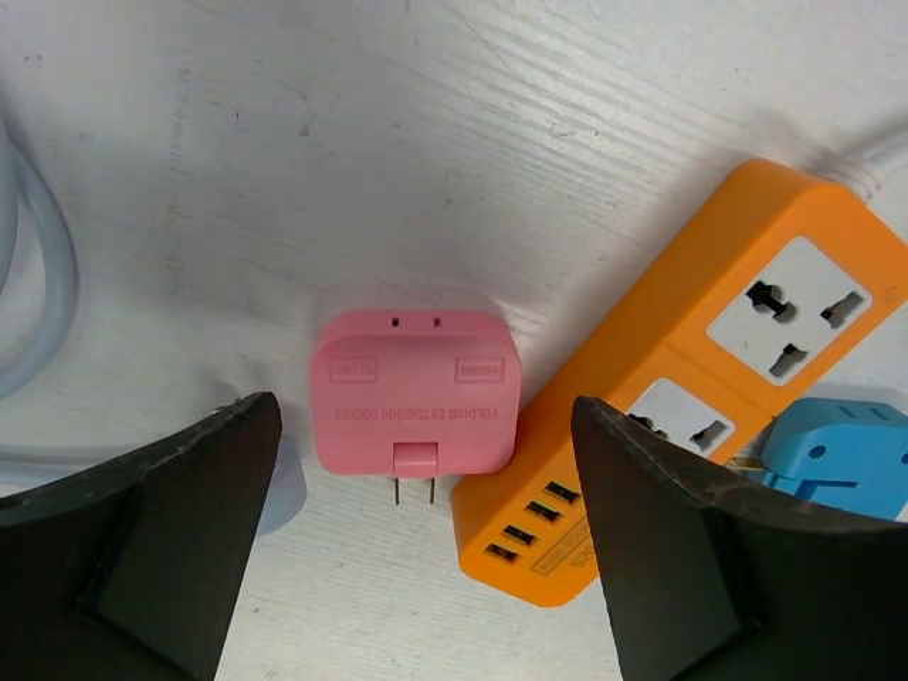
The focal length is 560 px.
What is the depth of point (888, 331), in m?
0.190
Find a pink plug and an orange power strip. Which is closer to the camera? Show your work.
Pink plug: at (414, 389), depth ≈ 17.0 cm
Orange power strip: at (783, 270), depth ≈ 14.3 cm
Depths: 14.3 < 17.0
Answer: orange power strip
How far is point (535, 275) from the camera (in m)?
0.174
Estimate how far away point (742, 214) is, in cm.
14.9
